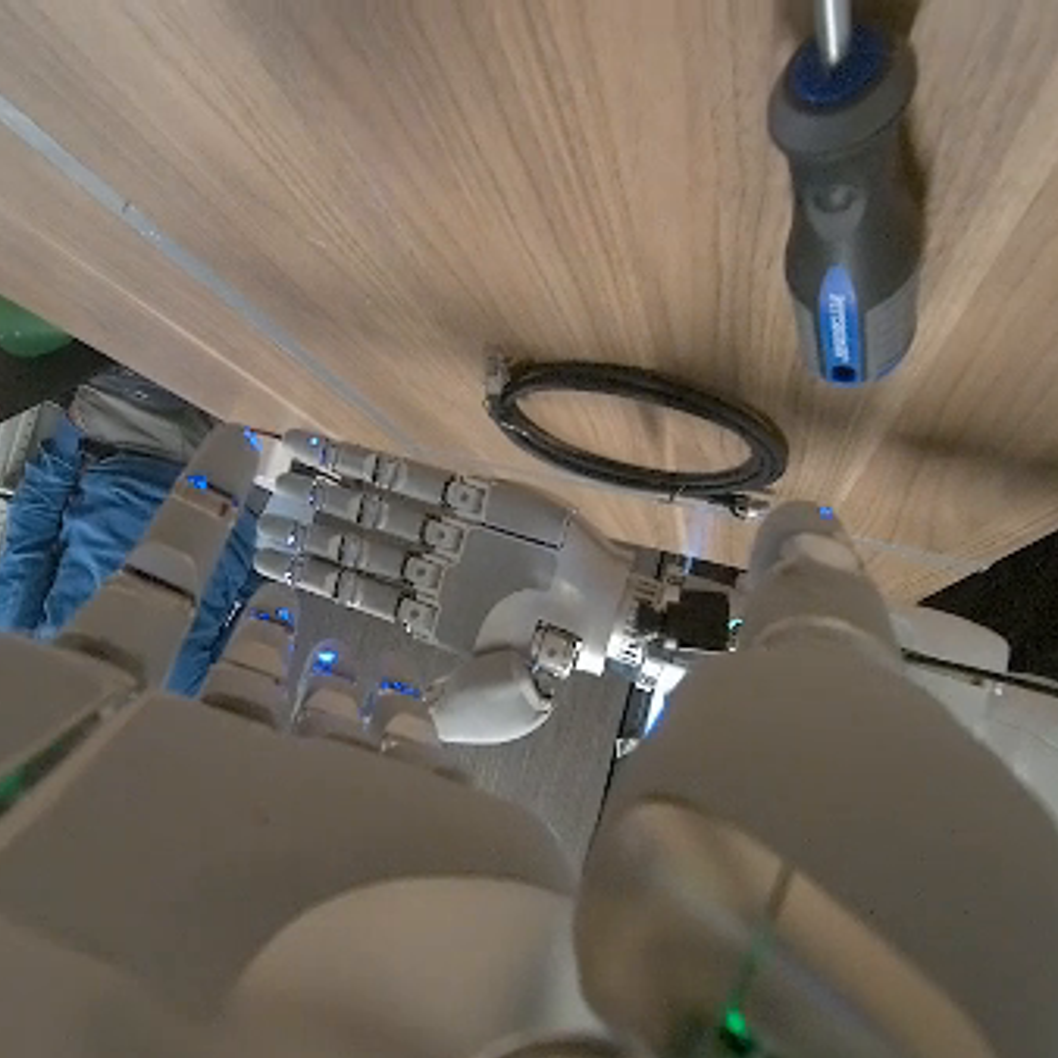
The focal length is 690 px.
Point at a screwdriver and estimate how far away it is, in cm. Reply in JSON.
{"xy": [846, 89], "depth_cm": 13.9}
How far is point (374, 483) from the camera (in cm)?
38.1
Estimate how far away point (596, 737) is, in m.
1.575
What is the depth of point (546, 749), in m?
1.567
